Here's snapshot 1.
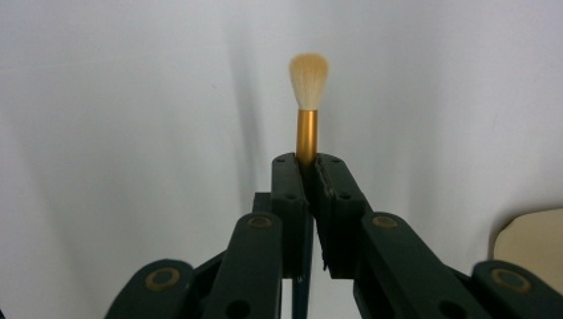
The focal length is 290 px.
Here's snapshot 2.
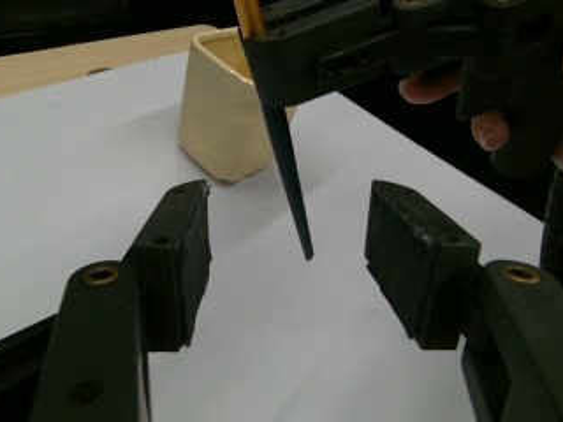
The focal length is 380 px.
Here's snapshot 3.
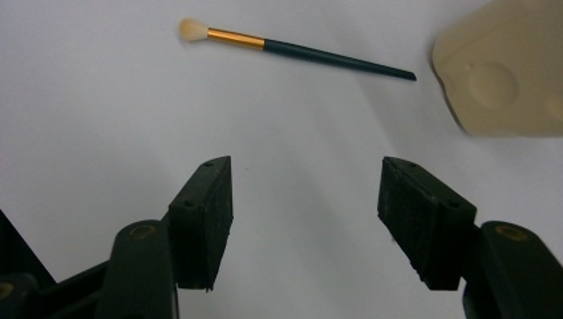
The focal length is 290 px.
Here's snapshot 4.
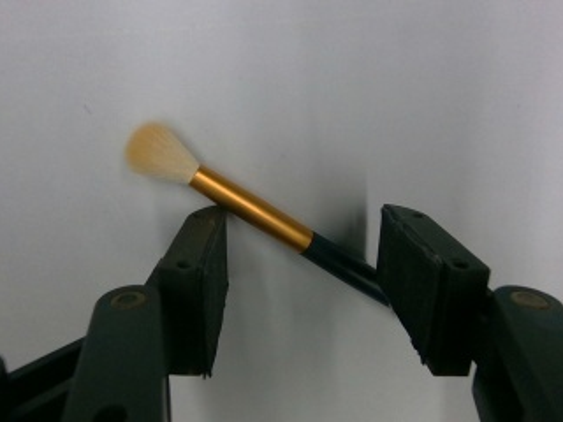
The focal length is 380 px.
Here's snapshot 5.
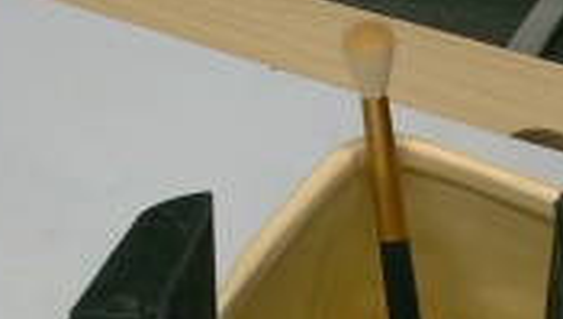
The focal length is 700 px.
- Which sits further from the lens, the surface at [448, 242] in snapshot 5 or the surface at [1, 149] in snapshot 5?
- The surface at [1, 149] in snapshot 5 is further.
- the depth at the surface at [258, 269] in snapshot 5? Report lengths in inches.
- About 5.9 inches from the camera.
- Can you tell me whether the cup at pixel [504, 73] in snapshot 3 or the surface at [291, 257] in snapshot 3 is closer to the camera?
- Closer: the cup at pixel [504, 73] in snapshot 3
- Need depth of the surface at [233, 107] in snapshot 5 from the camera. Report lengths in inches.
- Roughly 14.2 inches from the viewpoint.
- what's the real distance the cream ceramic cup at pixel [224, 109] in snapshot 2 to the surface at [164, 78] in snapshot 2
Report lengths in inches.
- Close to 7.4 inches.
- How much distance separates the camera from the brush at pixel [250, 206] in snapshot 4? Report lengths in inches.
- 3.9 inches, roughly.
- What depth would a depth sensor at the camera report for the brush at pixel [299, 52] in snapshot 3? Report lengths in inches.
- Somewhere near 7.4 inches.
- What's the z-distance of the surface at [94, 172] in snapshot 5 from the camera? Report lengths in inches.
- Depth: 13.1 inches.
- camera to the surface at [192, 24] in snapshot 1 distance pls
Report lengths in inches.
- Roughly 5.0 inches.
